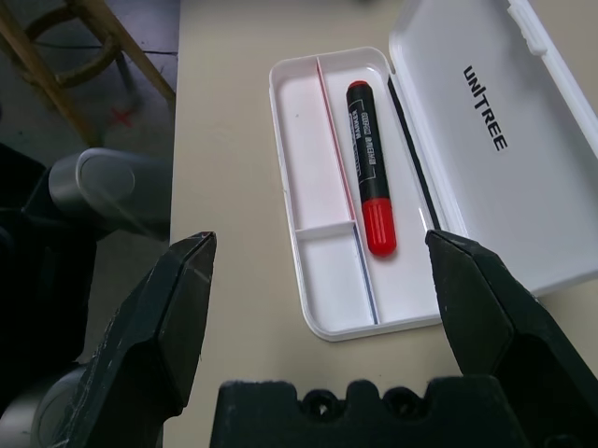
[request] Width of the red marker please. Answer in millimetres. Digits only.
[reply] 17
[request] Which is further off, the red marker or the case?
[reply] red marker
